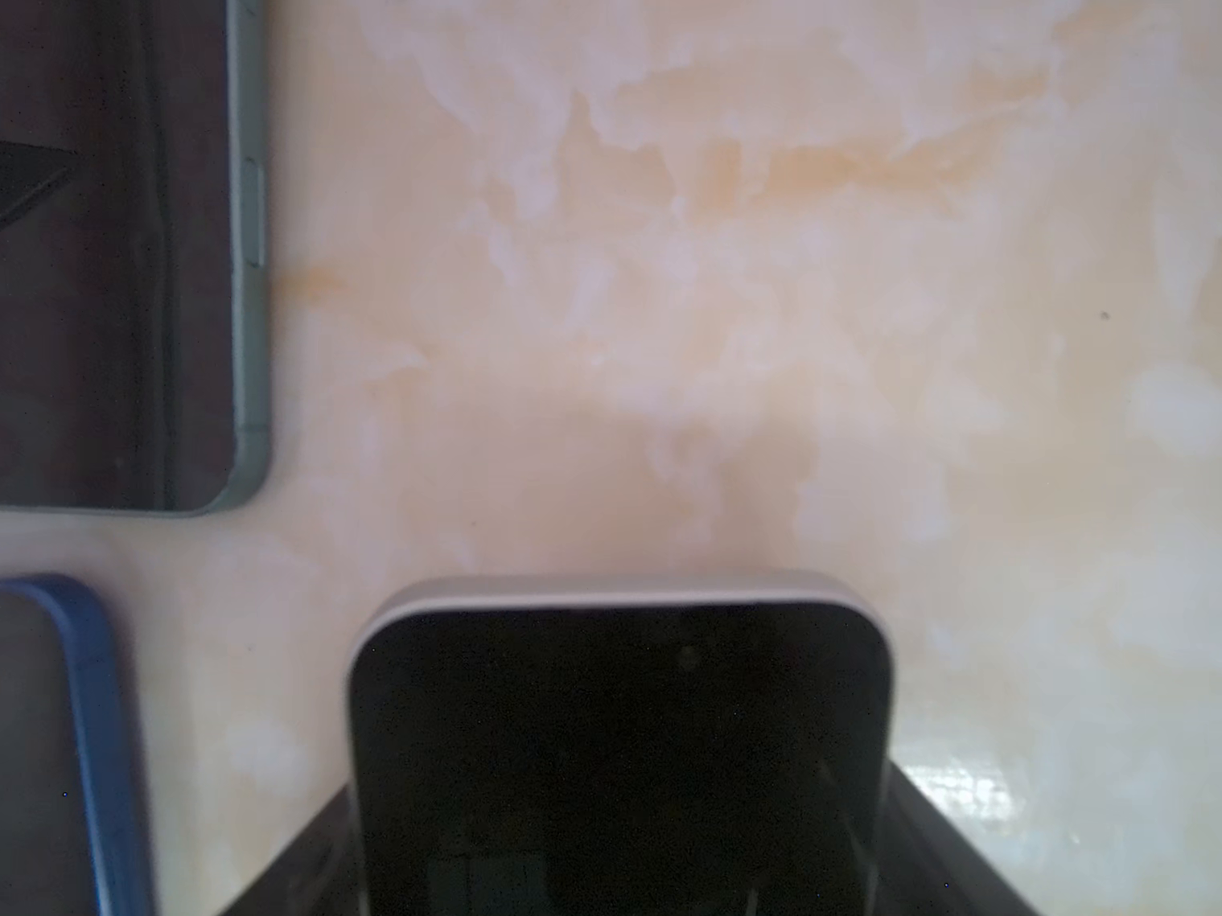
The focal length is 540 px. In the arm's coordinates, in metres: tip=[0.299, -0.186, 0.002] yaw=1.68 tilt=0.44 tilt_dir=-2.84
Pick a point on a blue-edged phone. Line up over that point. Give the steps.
Blue-edged phone: at (7, 833)
Where the gripper would land: (618, 768)
Error right in the image ≈ -0.107 m
Error up in the image ≈ -0.011 m
Image right, in the arm's axes = (cos(yaw), sin(yaw)) = (cos(1.68), sin(1.68)) = (-0.109, 0.994)
Image up, in the arm's axes = (-sin(yaw), cos(yaw)) = (-0.994, -0.109)
Move = error right × image right + error up × image up = -0.107 × (-0.109, 0.994) + (-0.011) × (-0.994, -0.109) = (0.023, -0.105) m
Goal = tip + move = (0.299, -0.186) + (0.023, -0.105) = (0.322, -0.291) m
Length of the move = √(0.023² + (-0.105)²) = 0.107 m
Lined up already (within 0.02 m)? 0.107 ≥ 0.02, so no
